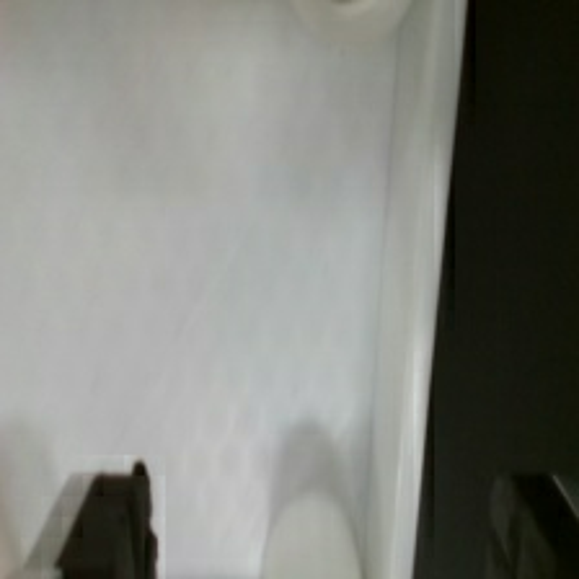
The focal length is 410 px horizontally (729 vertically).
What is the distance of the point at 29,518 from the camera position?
136mm

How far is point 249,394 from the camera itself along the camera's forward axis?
14.0 centimetres

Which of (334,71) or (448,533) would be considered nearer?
(334,71)

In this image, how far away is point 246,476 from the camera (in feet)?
0.477

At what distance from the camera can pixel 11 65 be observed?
4.51 inches

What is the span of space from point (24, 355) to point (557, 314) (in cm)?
17.7

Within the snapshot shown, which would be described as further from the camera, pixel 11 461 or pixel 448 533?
pixel 448 533

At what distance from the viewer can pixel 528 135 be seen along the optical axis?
0.130 m

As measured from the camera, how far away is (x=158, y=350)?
0.134 metres

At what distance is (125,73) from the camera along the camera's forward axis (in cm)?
11.7

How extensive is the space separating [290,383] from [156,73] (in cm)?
6.9

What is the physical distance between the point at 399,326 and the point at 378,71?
4.8 cm

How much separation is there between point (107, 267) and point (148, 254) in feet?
0.042

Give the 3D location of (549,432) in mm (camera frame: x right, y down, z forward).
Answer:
(95, 31, 152)

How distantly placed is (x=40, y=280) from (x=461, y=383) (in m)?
0.140

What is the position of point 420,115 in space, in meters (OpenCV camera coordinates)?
(0.039, -0.029, 0.125)

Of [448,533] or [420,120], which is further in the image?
[448,533]

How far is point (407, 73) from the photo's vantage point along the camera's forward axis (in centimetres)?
12.3

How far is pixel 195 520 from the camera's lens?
0.146 m

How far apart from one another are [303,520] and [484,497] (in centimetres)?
6.9

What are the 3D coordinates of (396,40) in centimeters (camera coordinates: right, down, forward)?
(3.0, -4.1, 12.1)
